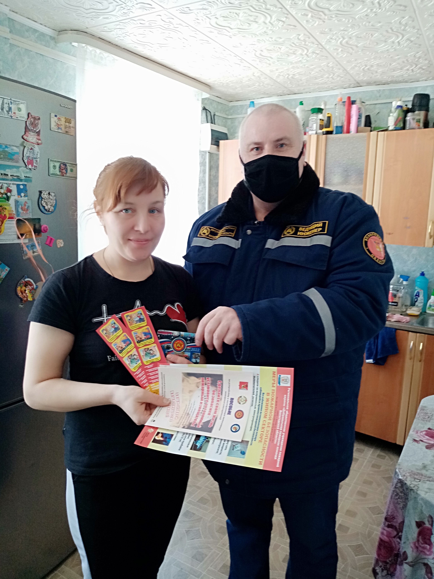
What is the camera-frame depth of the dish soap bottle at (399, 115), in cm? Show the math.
Edge pixels: (399, 101), (398, 130)
Real size across the view ≈ 19.3 cm
Apparent size = √((399 − 398)² + (130 − 101)²) = 29 px
Focal length ≈ 430 px
Distance = focal length × real size ÷ apparent size = 430 × 19.3 ÷ 29 = 286.2 cm
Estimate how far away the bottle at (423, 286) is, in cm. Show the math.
Edge pixels: (423, 272), (422, 311)
Real size across the view ≈ 28.2 cm
Apparent size = √((423 − 422)² + (311 − 272)²) = 39 px
Distance = focal length × real size ÷ apparent size = 430 × 28.2 ÷ 39 = 310.9 cm
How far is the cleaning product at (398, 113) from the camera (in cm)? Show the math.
Edge pixels: (400, 100), (399, 130)
Real size across the view ≈ 19.4 cm
Apparent size = √((400 − 399)² + (130 − 100)²) = 30 px
Distance = focal length × real size ÷ apparent size = 430 × 19.4 ÷ 30 = 278.1 cm
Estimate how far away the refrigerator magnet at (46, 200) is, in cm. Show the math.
Edge pixels: (47, 190), (47, 214)
Real size across the view ≈ 8.9 cm
Apparent size = 214 − 190 = 24 px
Distance = focal length × real size ÷ apparent size = 430 × 8.9 ÷ 24 = 159.5 cm
